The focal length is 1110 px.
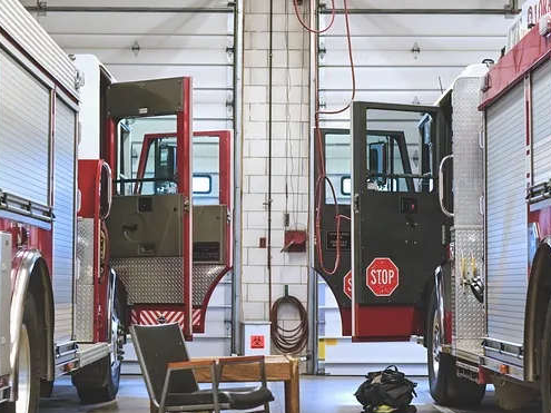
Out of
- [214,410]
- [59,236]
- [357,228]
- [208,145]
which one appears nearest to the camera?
[214,410]

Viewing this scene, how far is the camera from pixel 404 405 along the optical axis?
29.6ft

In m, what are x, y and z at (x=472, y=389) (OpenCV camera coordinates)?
(1.70, 1.57, 9.57)

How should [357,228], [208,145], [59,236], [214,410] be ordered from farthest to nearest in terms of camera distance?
[208,145] > [357,228] > [59,236] > [214,410]

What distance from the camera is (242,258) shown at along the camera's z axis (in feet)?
43.9

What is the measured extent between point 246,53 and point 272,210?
197 centimetres

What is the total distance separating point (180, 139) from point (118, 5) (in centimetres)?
504

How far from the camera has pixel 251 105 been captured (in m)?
13.6

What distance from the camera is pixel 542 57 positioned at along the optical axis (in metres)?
5.98

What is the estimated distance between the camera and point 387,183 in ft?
29.9

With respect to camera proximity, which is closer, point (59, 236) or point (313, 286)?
point (59, 236)

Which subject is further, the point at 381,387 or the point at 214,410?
the point at 381,387

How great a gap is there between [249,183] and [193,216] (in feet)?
10.9

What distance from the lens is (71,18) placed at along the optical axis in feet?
45.1

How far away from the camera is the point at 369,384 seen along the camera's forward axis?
9.34m

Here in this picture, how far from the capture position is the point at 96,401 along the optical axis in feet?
33.3

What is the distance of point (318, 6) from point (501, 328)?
24.4 feet

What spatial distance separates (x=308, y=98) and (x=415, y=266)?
4.87 metres

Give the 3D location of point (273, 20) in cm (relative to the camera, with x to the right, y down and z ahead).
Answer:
(-3, -230, 1369)

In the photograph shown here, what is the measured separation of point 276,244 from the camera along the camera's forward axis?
13389mm

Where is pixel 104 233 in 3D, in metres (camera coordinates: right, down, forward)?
(-1.35, 0.21, 8.71)

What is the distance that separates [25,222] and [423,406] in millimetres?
4859
